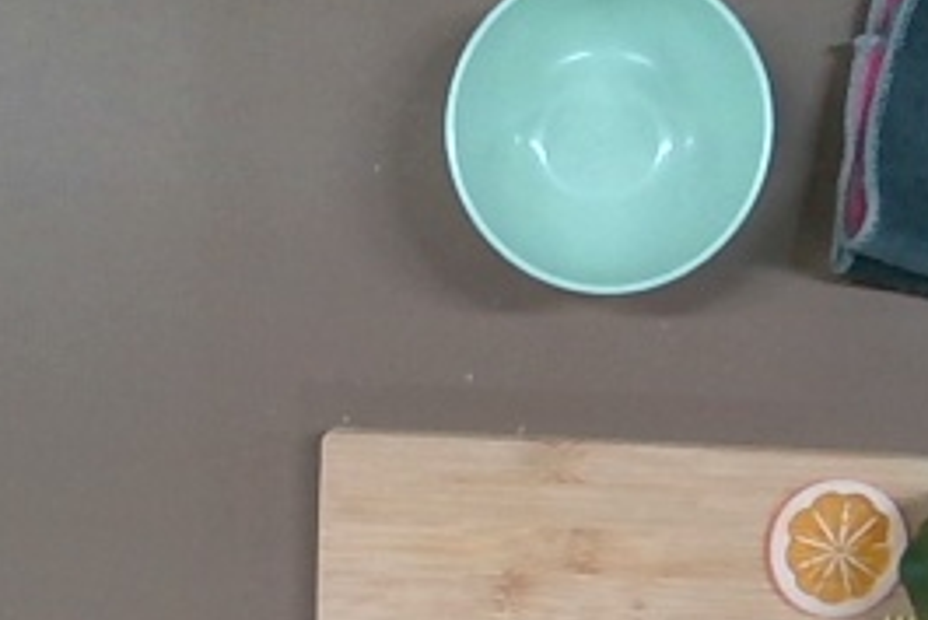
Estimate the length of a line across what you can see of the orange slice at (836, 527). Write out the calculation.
Actual span ≈ 5.5 cm
Opposite edges: (836, 481), (836, 614)
Apparent span = 614 - 481 = 133 px
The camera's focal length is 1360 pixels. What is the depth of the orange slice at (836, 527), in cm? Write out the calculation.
Distance = focal length * actual span / apparent span = 1360 * 5.5 / 133 = 56.2 cm
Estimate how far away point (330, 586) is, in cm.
56.9
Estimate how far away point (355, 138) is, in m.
0.553
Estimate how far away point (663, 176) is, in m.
0.533
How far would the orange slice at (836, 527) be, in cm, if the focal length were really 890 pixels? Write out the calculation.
Distance = focal length * actual span / apparent span = 890 * 5.5 / 133 = 36.8 cm
